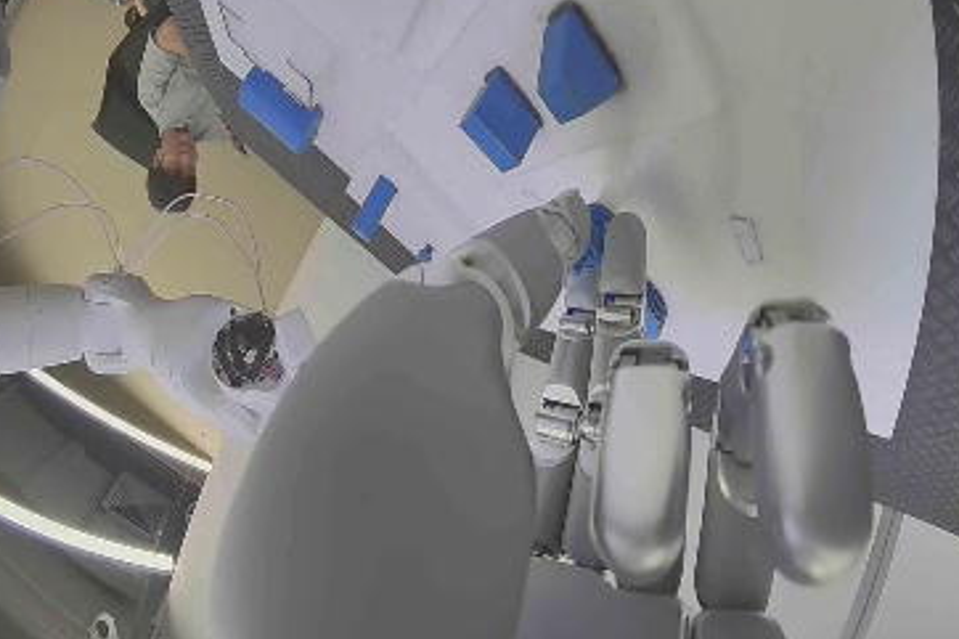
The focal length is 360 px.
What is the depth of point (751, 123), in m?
0.074
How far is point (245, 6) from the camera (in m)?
0.126
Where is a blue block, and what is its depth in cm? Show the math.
Pixel: (578, 72)
Endpoints: (546, 31), (595, 104)
Size in the image = sqrt((595 - 546)**2 + (104 - 31)**2) = 88 px
Actual size ~ 2.0 cm
Distance from the camera = focal length * actual size / size in the image = 360 * 2.0 / 88 = 8.2 cm
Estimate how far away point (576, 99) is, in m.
0.079
